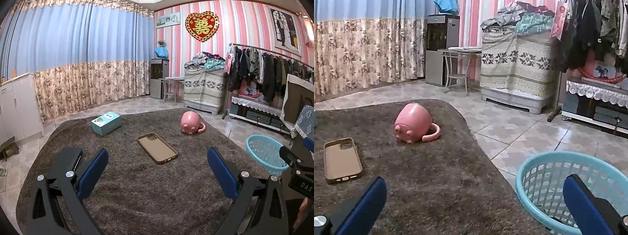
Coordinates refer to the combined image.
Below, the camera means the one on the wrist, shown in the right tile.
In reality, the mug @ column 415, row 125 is 9.1 centimetres wide.
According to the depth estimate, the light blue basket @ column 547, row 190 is 47.3 centimetres from the camera.
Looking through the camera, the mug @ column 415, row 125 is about 44.8 centimetres away.
